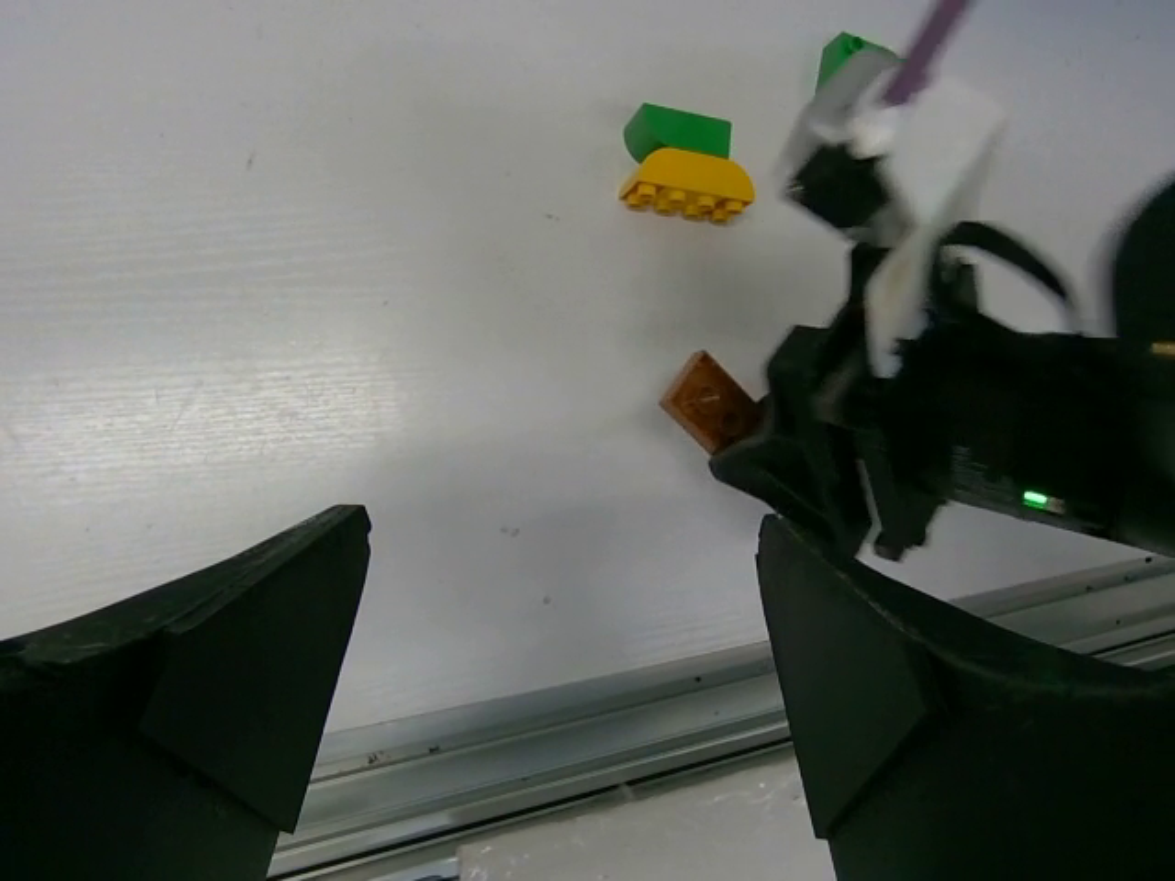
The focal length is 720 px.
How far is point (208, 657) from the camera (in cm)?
8.9
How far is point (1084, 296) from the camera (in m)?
0.46
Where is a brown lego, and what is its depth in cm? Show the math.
Pixel: (704, 399)
Edge pixels: (687, 429), (733, 382)
Size in pixels = √((733 - 687)² + (429 - 382)²) = 66 px
True size ≈ 3.0 cm
Depth = focal length · true size / size in pixels = 720 · 3.0 / 66 = 32.7 cm
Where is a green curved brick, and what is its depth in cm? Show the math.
Pixel: (658, 127)
Edge pixels: (625, 132), (729, 132)
Size in pixels = 729 - 625 = 104 px
True size ≈ 5.2 cm
Depth = focal length · true size / size in pixels = 720 · 5.2 / 104 = 36.0 cm
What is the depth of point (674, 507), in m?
0.39
